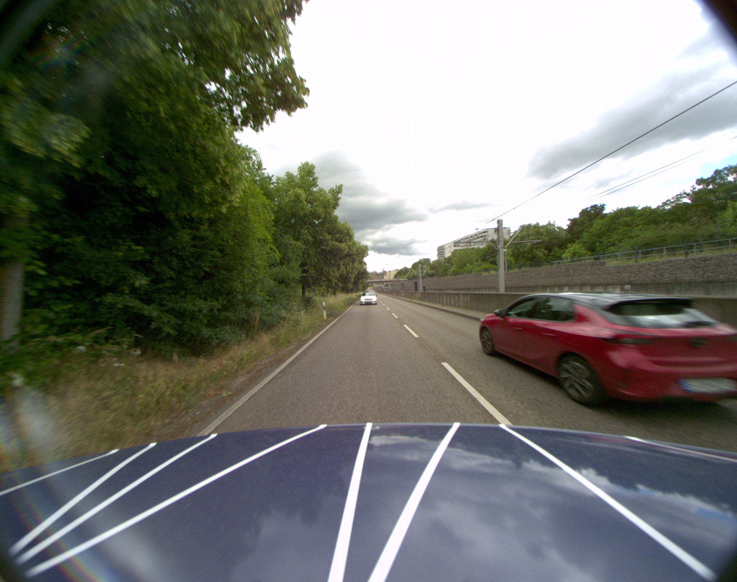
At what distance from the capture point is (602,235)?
1676 inches

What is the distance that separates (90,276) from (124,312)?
72 centimetres

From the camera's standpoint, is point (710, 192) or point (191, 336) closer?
point (191, 336)

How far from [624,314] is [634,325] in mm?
143

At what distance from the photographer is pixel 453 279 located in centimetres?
4842

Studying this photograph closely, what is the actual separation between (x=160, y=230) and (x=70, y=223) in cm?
238

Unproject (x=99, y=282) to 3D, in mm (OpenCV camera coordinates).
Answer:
(-4317, -190, 4136)

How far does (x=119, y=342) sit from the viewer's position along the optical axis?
4746 mm

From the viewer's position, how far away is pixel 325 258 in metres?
16.9

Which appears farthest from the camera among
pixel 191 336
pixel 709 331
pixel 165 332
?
pixel 191 336

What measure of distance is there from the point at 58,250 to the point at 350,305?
82.6 feet

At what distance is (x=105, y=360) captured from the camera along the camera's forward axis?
163 inches

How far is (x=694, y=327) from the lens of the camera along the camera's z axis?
223 centimetres

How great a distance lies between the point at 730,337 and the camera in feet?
6.62

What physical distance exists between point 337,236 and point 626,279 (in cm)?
1791

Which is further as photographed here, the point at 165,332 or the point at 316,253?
the point at 316,253

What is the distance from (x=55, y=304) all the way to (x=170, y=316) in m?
1.55

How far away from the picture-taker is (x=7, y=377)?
304 centimetres

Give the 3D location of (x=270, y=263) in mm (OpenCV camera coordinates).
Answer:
(-3542, -1071, 9253)

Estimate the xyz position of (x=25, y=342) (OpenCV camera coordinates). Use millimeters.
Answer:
(-4393, 613, 3297)

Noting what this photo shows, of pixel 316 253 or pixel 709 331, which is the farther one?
pixel 316 253

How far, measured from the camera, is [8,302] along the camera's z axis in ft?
10.5

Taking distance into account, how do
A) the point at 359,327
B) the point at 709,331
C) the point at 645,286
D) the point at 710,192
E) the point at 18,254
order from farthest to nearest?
the point at 710,192 > the point at 645,286 > the point at 359,327 > the point at 18,254 > the point at 709,331
